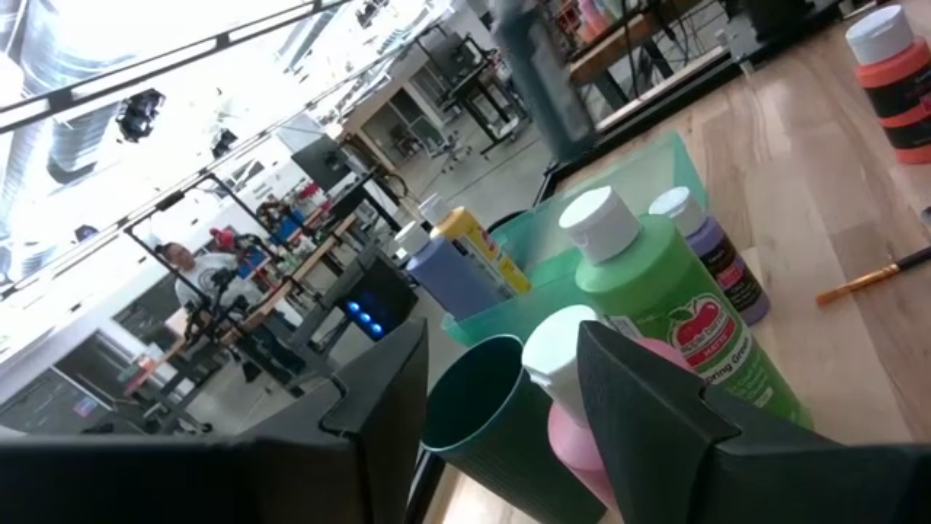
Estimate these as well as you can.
Which side should I shove the red bottle at x=890, y=51 from, right or left, so it slides out of the frame across the more distant side edge?
Answer:
right
Shove the green bottle at x=645, y=278 away from the red bottle at x=890, y=51: does it go right or left in this picture?
Answer:
left
Someone directly in front of the camera, looking back at it, wants to face the green bottle at x=645, y=278. Should they turn left or right?
Answer:
left
